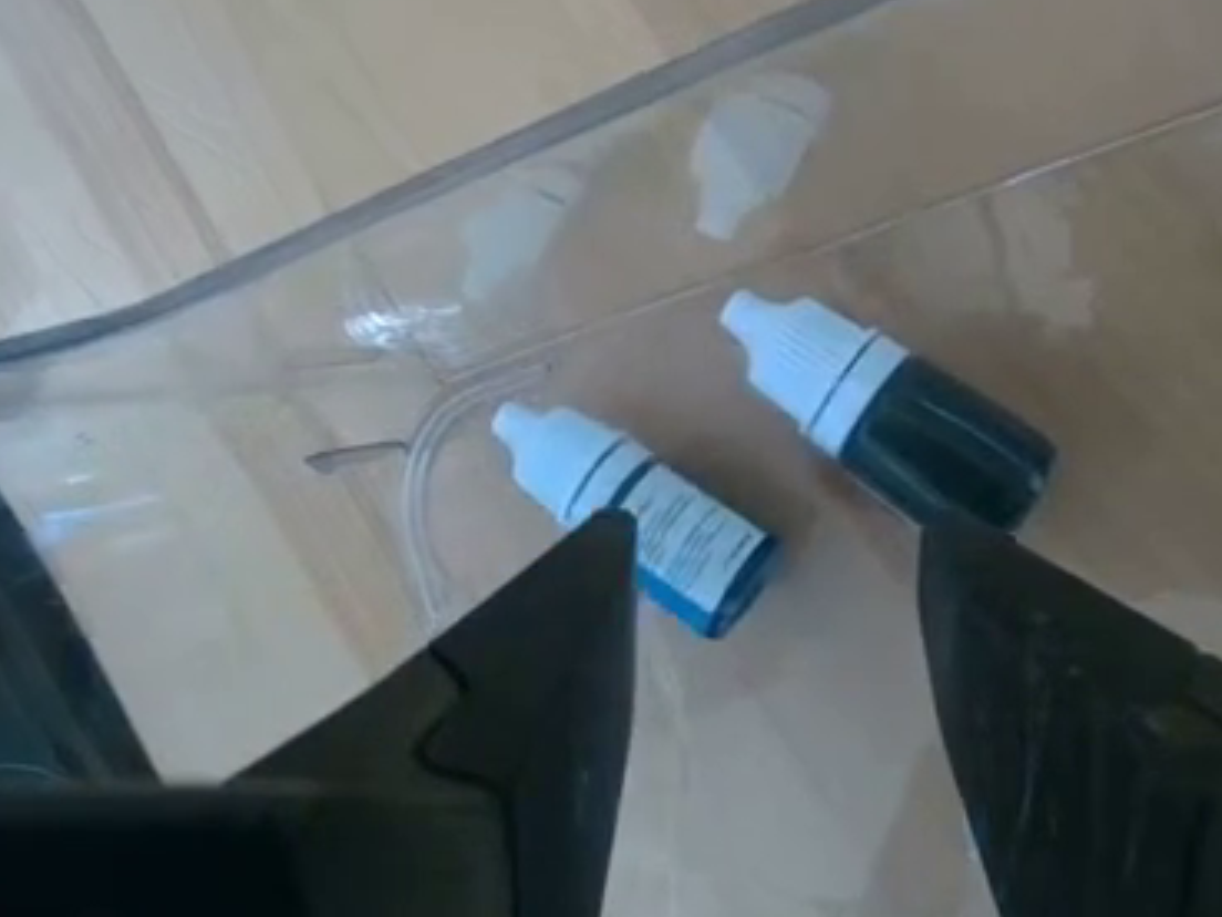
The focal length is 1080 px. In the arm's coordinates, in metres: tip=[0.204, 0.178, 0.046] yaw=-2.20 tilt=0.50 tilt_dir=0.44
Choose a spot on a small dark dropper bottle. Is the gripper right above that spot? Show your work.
Small dark dropper bottle: pixel (921, 436)
Spot straight below the gripper: (888, 496)
Offset right in the image ≈ 0.004 m
Offset up in the image ≈ 0.008 m
Image right, in the arm's axes = (cos(yaw), sin(yaw)) = (cos(-2.20), sin(-2.20)) = (-0.589, -0.808)
Image up, in the arm's axes = (-sin(yaw), cos(yaw)) = (0.808, -0.589)
Move = offset right × image right + offset up × image up = 0.004 × (-0.589, -0.808) + 0.008 × (0.808, -0.589) = (0.004, -0.008) m
Target = tip + move = (0.204, 0.178) + (0.004, -0.008) = (0.208, 0.170) m
Length of the move = √(0.004² + (-0.008)²) = 0.009 m
Lined up (within 0.02 m)? 0.009 < 0.02, so yes
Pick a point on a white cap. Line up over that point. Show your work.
White cap: pixel (825, 363)
Spot straight below the gripper: (888, 496)
Offset right in the image ≈ -0.010 m
Offset up in the image ≈ 0.017 m
Image right, in the arm's axes = (cos(yaw), sin(yaw)) = (cos(-2.20), sin(-2.20)) = (-0.589, -0.808)
Image up, in the arm's axes = (-sin(yaw), cos(yaw)) = (0.808, -0.589)
Move = offset right × image right + offset up × image up = -0.010 × (-0.589, -0.808) + 0.017 × (0.808, -0.589) = (0.020, -0.002) m
Target = tip + move = (0.204, 0.178) + (0.020, -0.002) = (0.224, 0.176) m
Length of the move = √(0.020² + (-0.002)²) = 0.02010 m
Lined up before the move (within 0.02 m)? 0.02010 ≥ 0.02, so no
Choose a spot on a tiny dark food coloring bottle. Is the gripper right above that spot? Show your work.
Tiny dark food coloring bottle: pixel (589, 470)
Spot straight below the gripper: (888, 496)
Offset right in the image ≈ -0.044 m
Offset up in the image ≈ 0.000 m
Image right, in the arm's axes = (cos(yaw), sin(yaw)) = (cos(-2.20), sin(-2.20)) = (-0.589, -0.808)
Image up, in the arm's axes = (-sin(yaw), cos(yaw)) = (0.808, -0.589)
Move = offset right × image right + offset up × image up = -0.044 × (-0.589, -0.808) + 0.000 × (0.808, -0.589) = (0.026, 0.036) m
Target = tip + move = (0.204, 0.178) + (0.026, 0.036) = (0.230, 0.214) m
Length of the move = √(0.026² + 0.036²) = 0.044 m
Lined up (within 0.02 m)? 0.044 ≥ 0.02, so no
